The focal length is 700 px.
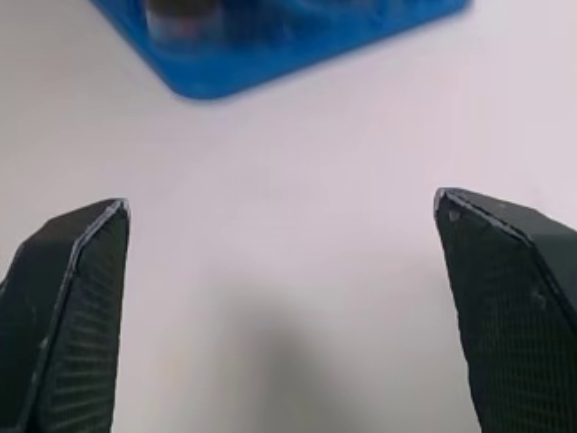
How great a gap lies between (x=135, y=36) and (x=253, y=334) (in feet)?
0.468

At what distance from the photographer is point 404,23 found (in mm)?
268

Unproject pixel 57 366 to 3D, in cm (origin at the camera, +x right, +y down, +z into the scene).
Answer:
(-2.2, 1.4, 6.5)

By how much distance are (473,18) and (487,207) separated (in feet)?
0.677

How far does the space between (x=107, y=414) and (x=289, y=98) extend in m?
0.175

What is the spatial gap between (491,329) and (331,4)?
0.199 m

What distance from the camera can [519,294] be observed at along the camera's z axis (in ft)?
0.258

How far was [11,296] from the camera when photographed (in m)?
0.069

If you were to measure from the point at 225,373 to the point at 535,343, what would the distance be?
0.092 metres

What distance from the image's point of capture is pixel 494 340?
8.5 cm

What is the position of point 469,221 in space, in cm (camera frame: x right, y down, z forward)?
(2.3, 0.1, 9.3)

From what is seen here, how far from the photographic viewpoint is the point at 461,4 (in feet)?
0.910

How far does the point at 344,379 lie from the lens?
15.2 cm

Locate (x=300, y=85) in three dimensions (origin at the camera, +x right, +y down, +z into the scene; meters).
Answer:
(0.004, -0.047, 0.249)

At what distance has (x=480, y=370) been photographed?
89 millimetres

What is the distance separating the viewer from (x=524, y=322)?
77 mm

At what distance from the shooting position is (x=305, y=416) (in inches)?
5.73
